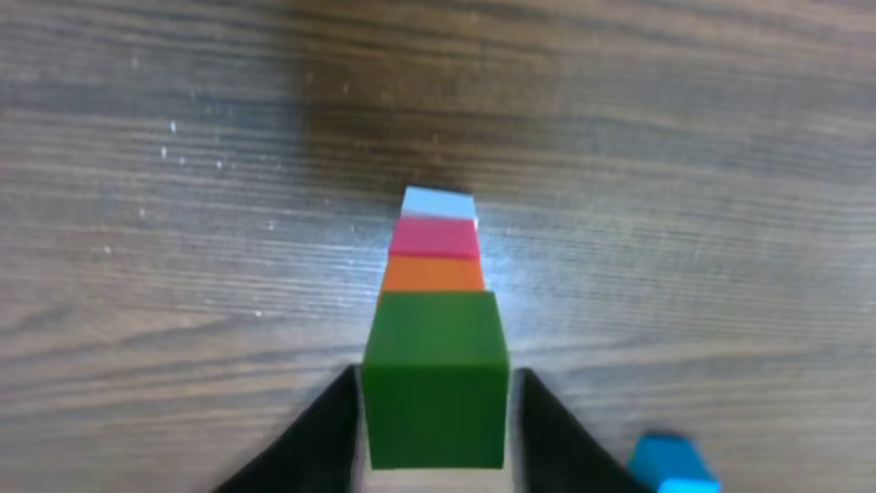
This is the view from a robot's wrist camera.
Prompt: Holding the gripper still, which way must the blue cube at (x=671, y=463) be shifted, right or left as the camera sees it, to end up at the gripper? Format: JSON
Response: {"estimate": "left"}

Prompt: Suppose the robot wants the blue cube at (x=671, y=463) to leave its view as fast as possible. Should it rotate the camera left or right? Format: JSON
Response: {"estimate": "left"}

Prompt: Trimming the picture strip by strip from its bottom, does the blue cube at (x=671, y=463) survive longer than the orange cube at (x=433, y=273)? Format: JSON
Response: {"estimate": "no"}

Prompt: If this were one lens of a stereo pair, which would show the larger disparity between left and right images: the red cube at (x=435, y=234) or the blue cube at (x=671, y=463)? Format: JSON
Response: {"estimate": "the red cube"}

